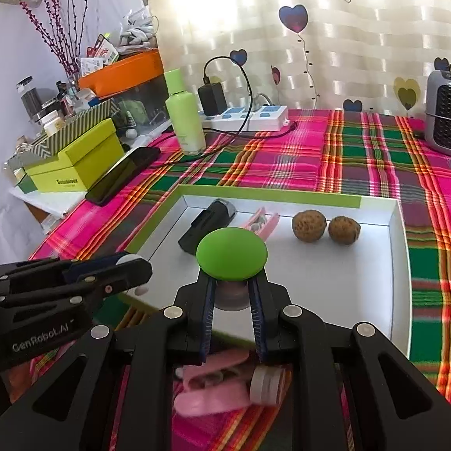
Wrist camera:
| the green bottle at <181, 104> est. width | 1.9 inches. |
